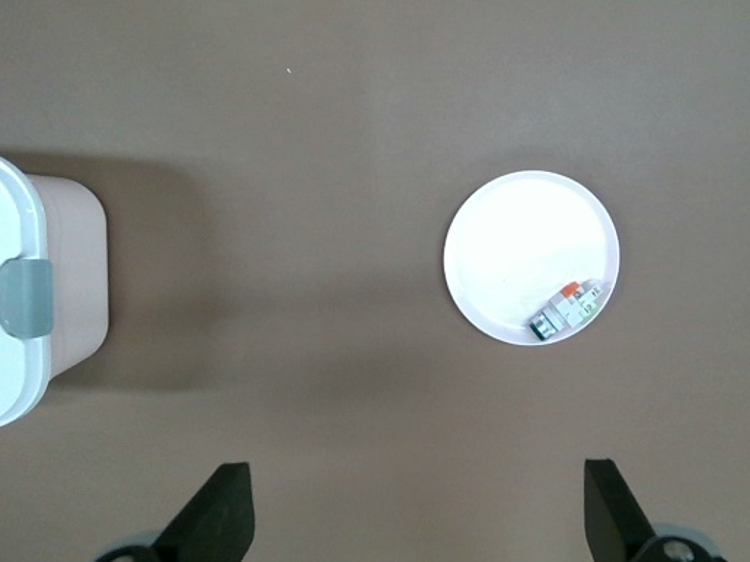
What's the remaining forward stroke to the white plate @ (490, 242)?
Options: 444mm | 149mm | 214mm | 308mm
444mm

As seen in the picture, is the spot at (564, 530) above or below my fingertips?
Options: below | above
below

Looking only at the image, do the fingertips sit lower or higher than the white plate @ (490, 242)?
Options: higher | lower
lower

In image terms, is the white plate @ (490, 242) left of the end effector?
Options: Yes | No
No

